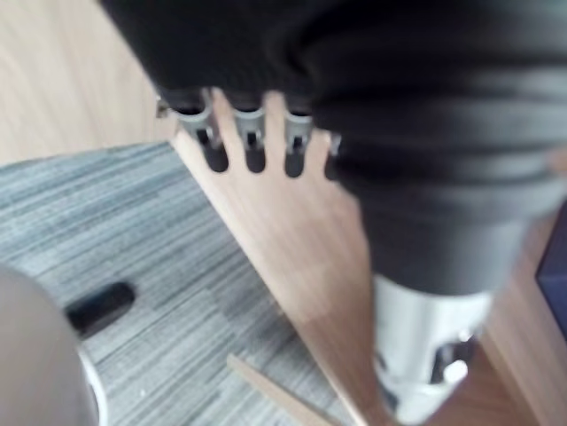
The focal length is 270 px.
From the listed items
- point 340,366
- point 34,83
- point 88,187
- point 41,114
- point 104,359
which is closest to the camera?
point 34,83

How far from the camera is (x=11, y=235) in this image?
45.1 centimetres

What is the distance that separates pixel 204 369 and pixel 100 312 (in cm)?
22.5

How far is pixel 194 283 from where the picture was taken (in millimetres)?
566

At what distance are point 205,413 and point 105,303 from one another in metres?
0.29

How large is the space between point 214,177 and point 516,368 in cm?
54.1

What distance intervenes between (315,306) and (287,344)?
122 mm

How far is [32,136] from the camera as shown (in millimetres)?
382

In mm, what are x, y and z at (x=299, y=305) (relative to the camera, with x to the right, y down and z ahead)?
(22, 194, 596)

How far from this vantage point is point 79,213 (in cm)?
50.3

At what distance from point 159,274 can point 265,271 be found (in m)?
0.22

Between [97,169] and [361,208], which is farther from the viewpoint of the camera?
[97,169]

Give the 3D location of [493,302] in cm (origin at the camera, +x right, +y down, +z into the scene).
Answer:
(19.0, 7.8, 25.0)

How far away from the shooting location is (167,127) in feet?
1.67

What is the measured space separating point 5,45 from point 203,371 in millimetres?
564

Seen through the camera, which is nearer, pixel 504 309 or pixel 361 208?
pixel 361 208

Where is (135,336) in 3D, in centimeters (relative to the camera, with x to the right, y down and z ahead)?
(-29.0, 22.1, 50.0)

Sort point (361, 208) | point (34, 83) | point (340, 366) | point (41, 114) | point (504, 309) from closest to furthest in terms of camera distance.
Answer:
point (361, 208) < point (504, 309) < point (34, 83) < point (41, 114) < point (340, 366)

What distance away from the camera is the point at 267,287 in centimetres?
63.8

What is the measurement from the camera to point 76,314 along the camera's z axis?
449mm

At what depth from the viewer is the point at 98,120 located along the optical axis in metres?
0.41

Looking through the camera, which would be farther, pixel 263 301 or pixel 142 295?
pixel 263 301

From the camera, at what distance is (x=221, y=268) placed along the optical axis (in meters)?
0.60
